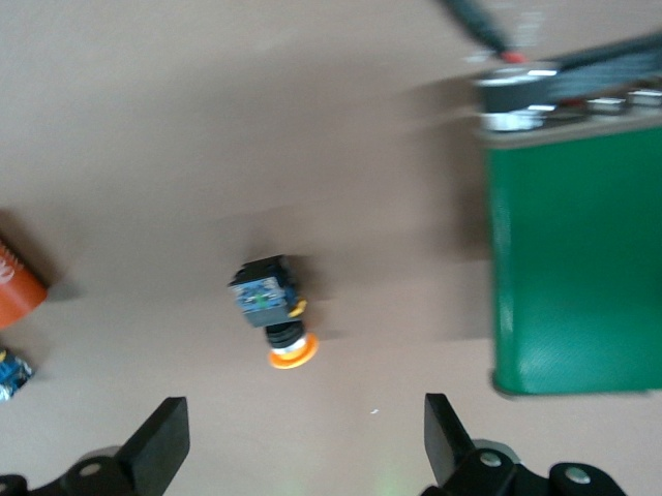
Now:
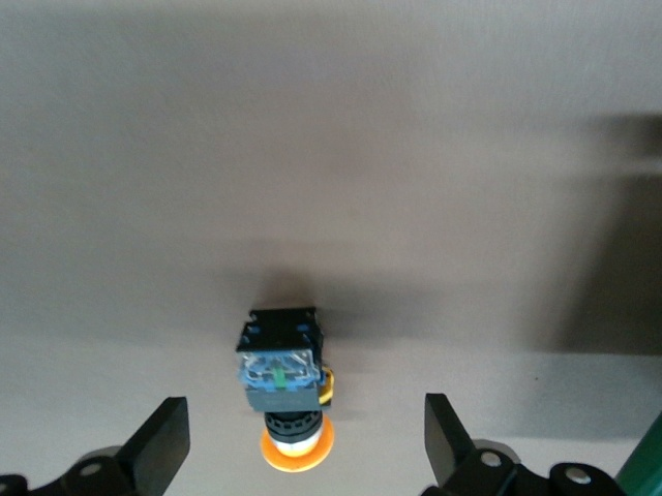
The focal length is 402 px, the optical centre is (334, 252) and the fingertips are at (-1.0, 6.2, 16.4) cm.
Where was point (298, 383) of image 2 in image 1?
[273, 302]
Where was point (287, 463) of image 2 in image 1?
[284, 363]
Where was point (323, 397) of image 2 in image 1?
[294, 312]
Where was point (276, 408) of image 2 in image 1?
[265, 323]
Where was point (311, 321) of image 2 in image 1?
[279, 263]
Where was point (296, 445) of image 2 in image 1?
[288, 349]
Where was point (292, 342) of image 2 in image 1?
[262, 274]
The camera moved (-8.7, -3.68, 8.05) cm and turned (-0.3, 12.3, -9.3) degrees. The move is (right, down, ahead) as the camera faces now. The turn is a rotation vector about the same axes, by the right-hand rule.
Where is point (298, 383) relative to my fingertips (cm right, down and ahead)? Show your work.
Match in image 1: (273, 302)
Lens distortion: small
Corrected for the turn = (273, 302) rotated by (0.3, -12.3, 9.3) degrees = (173, 284)
Parallax in x = 173 − 298 = -125 px
Pixels from centre = 173 − 334 = -161 px
Depth = (focal length × move right − pixels from centre × move ahead) ÷ parallax = (402 × (-8.7) − (-161) × 8.05) ÷ (-125) = (-3497.4 − (-1296.05)) ÷ (-125) = -2201.35 ÷ (-125) = 17.6 cm
Right of the camera = (x − centre x) × depth ÷ focal length = (298 − 334) × 17.6 ÷ 402 = -1.6 cm
Down from the camera = (y − centre y) × depth ÷ focal length = (383 − 252) × 17.6 ÷ 402 = 5.7 cm
Offset = (right, down, depth) − fingertips = (-1.6, 5.7, 17.6) − (-1.0, 6.2, 16.4) = (-0.6, -0.5, 1.2) cm
Would closing now pinch that exact spot? maybe
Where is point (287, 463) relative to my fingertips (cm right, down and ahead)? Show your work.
Match in image 1: (284, 363)
Lens distortion: small
Corrected for the turn = (284, 363) rotated by (0.3, -12.3, 9.3) degrees = (174, 350)
Parallax in x = 174 − 287 = -113 px
Pixels from centre = 174 − 334 = -160 px
Depth = (focal length × move right − pixels from centre × move ahead) ÷ parallax = (402 × (-8.7) − (-160) × 8.05) ÷ (-113) = (-3497.4 − (-1288)) ÷ (-113) = -2209.4 ÷ (-113) = 19.6 cm
Right of the camera = (x − centre x) × depth ÷ focal length = (287 − 334) × 19.6 ÷ 402 = -2.3 cm
Down from the camera = (y − centre y) × depth ÷ focal length = (463 − 252) × 19.6 ÷ 402 = 10.3 cm
Offset = (right, down, depth) − fingertips = (-2.3, 10.3, 19.6) − (-1.0, 6.2, 16.4) = (-1.3, 4.1, 3.2) cm
Would closing now pinch that exact spot? no
